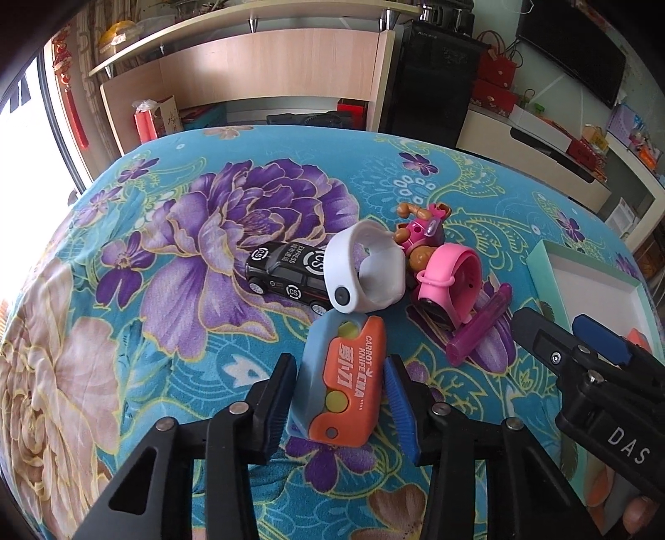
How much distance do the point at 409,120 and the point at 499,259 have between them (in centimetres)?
107.2

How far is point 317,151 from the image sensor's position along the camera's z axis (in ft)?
0.835

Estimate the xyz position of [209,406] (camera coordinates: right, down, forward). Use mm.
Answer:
(-70, 62, 117)

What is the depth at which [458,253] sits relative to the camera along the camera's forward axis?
0.123 m

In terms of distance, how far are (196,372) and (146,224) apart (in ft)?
0.513

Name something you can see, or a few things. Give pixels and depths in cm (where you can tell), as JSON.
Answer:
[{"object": "black toy car", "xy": [287, 274], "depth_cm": 14.4}, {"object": "translucent purple tube", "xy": [478, 328], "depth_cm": 14.4}, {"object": "orange-and-blue carrot knife toy", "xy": [339, 380], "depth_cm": 11.0}, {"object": "white wristband", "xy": [366, 270], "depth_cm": 15.2}, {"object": "pink watch", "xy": [451, 287]}, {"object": "floral tablecloth", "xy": [175, 266], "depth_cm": 16.3}]

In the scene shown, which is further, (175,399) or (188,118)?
(188,118)

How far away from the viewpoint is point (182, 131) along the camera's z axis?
37.58 inches

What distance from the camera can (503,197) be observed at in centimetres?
24.4

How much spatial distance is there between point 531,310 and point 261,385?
0.422 ft

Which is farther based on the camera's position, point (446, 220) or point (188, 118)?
point (188, 118)

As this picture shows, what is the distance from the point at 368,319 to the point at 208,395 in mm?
98

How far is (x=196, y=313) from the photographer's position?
14.7cm

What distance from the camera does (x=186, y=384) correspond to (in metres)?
0.122

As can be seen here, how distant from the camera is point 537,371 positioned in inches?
5.59

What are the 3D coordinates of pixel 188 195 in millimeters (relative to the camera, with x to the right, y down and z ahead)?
(-147, -97, 207)

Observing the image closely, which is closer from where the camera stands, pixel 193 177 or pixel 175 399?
pixel 175 399

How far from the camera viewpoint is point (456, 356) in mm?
138
